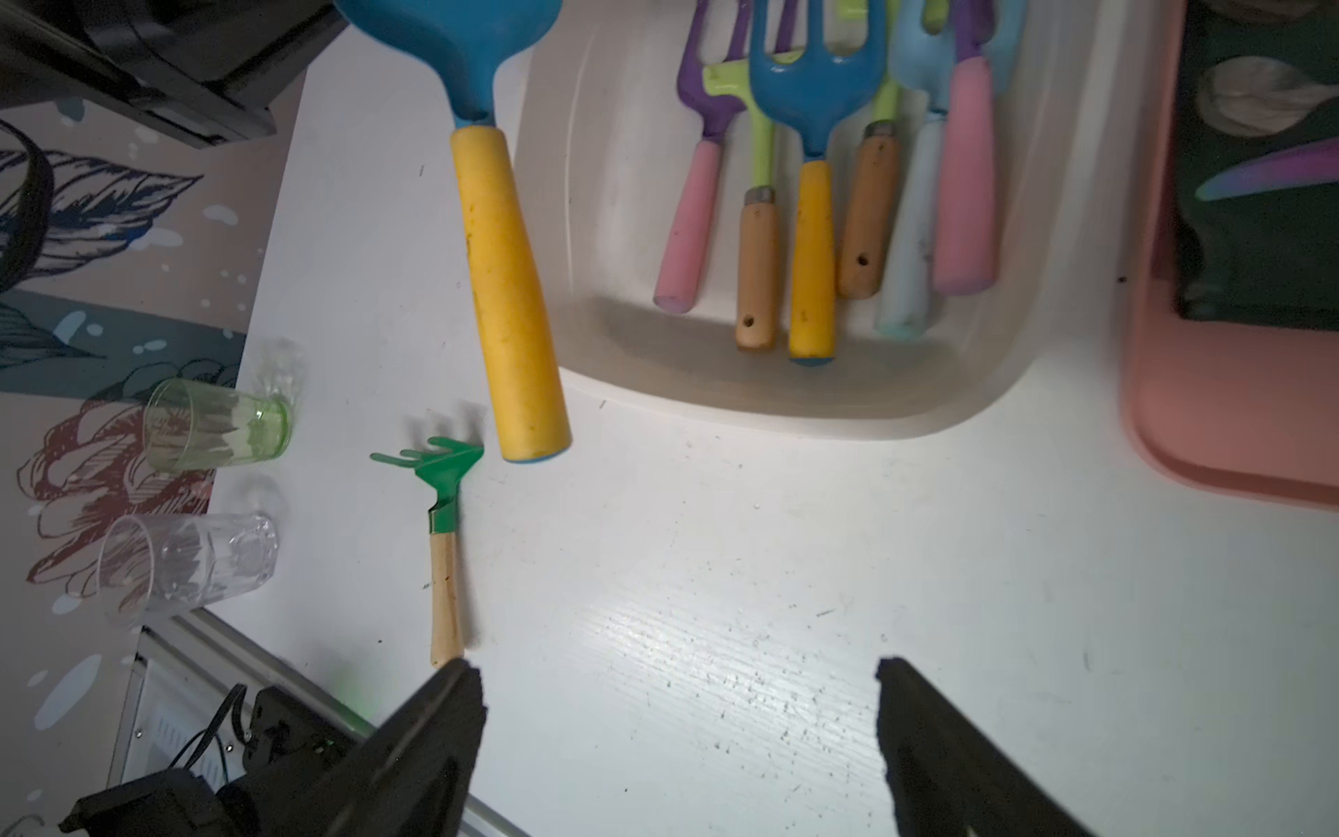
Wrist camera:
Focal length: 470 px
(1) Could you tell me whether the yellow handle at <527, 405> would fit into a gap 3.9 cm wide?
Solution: yes
